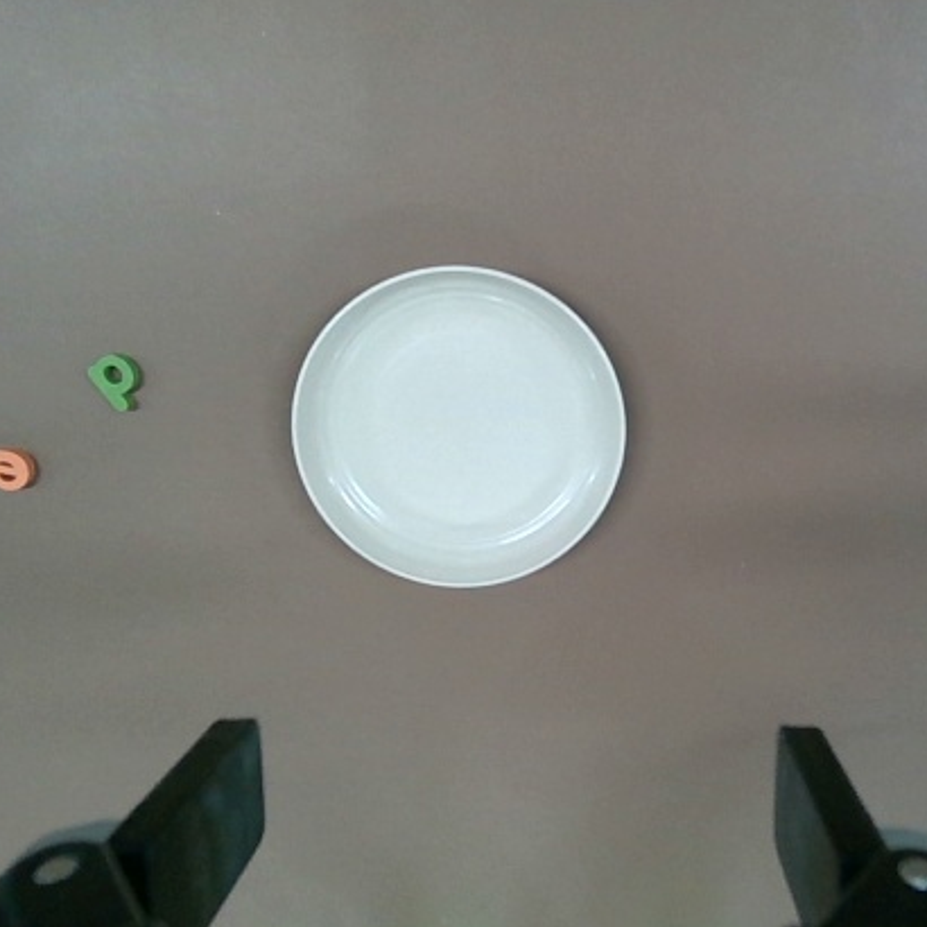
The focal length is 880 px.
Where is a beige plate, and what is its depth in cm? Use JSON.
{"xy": [460, 426], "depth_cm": 54.3}
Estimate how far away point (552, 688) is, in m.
0.595
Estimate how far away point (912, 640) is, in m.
0.596
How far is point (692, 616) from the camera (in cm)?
58.6
